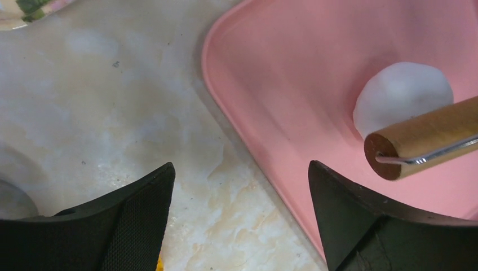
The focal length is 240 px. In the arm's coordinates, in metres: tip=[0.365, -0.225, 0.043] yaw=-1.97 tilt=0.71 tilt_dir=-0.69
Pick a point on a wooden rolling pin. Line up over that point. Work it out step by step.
Wooden rolling pin: at (419, 143)
Going straight down, the gripper lands at: (233, 155)
Offset right in the image ≈ 0.080 m
Offset up in the image ≈ 0.021 m
Image right, in the arm's axes = (cos(yaw), sin(yaw)) = (cos(-1.97), sin(-1.97)) = (-0.389, -0.921)
Image up, in the arm's axes = (-sin(yaw), cos(yaw)) = (0.921, -0.389)
Move = offset right * image right + offset up * image up = 0.080 * (-0.389, -0.921) + 0.021 * (0.921, -0.389) = (-0.012, -0.082) m
New position = tip + move = (0.365, -0.225) + (-0.012, -0.082) = (0.353, -0.307) m
Length of the move = sqrt((-0.012)^2 + (-0.082)^2) = 0.083 m
Lined up to begin with (within 0.02 m)? 0.083 >= 0.02, so no
